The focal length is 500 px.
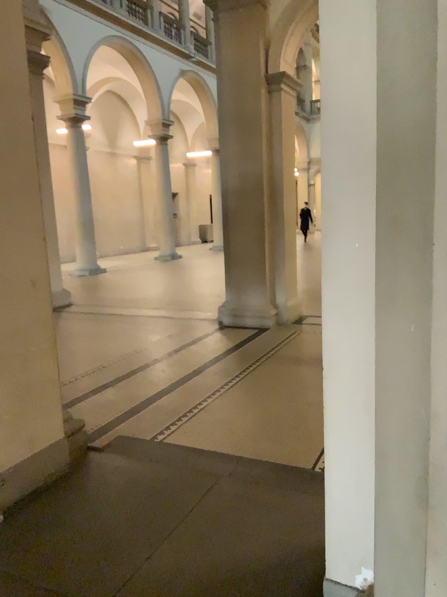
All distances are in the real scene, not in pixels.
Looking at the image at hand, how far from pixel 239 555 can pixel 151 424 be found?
1.53 meters

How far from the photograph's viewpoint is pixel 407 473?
1.39 meters

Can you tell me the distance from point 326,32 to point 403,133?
47 cm

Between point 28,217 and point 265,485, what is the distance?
1959 millimetres

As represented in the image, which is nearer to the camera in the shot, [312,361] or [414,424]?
[414,424]

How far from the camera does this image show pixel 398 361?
1.38m

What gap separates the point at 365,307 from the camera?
1.54m

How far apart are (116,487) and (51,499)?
34 centimetres

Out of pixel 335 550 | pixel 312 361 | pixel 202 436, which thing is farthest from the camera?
pixel 312 361

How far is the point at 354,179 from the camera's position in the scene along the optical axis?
148 centimetres

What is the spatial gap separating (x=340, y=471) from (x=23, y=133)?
7.50ft

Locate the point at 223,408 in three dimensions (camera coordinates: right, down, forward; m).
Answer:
(0.01, 0.89, 3.79)

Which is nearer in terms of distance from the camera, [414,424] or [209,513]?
[414,424]

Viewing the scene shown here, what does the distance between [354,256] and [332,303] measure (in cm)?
16

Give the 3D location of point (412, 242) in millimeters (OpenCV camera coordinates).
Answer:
(489, -127, 1282)

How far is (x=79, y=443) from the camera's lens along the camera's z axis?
3.16 metres

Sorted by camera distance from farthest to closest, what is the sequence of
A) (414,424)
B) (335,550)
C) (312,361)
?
1. (312,361)
2. (335,550)
3. (414,424)

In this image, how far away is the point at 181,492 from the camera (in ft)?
8.83

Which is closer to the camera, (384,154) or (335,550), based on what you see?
(384,154)

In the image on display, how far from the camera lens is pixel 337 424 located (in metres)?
1.63

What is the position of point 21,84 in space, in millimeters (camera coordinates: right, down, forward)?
(-1076, -1108, 2652)

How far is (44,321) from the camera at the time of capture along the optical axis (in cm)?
280

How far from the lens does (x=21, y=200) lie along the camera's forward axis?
2.67 m
